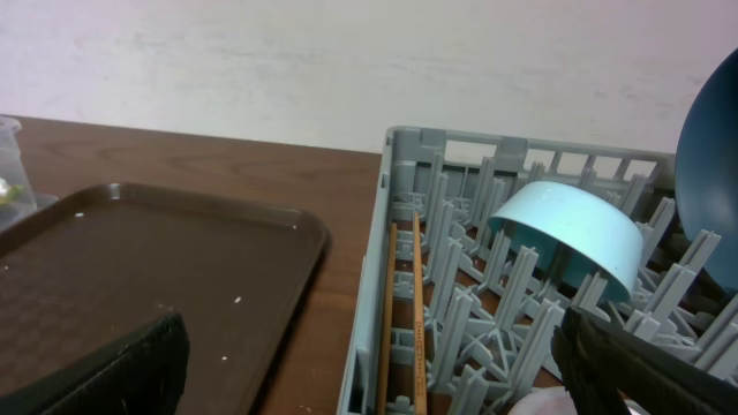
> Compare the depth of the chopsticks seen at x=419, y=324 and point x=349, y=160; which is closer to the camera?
chopsticks seen at x=419, y=324
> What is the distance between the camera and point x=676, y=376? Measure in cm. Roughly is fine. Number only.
6
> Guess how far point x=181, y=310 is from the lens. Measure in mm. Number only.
302
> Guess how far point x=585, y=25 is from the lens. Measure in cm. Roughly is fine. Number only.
50
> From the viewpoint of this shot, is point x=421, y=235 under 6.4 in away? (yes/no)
no
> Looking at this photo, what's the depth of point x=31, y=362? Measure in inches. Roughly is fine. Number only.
10
